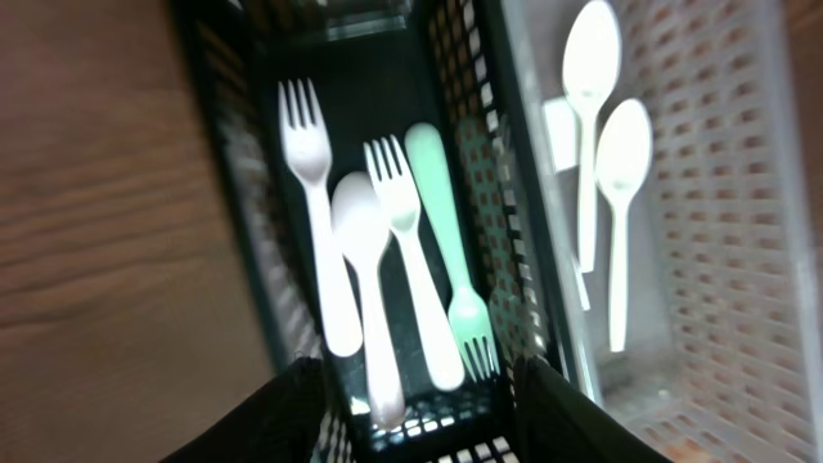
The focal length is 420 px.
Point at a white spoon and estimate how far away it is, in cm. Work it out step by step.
Position in the image: (364, 283)
Edge pixels: (350, 174), (401, 416)
Size in pixels = √((401 - 350)² + (416 - 174)²) = 247 px
Actual size ≈ 15.3 cm
Depth = focal length · actual size / size in pixels = 420 · 15.3 / 247 = 26.0 cm
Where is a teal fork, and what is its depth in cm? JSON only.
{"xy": [449, 245], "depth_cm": 25.4}
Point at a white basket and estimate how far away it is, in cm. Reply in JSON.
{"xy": [720, 257], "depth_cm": 24.7}
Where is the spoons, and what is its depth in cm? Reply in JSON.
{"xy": [624, 151], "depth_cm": 27.4}
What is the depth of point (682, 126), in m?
0.254
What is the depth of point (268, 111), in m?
0.235
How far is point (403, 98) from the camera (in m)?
0.248
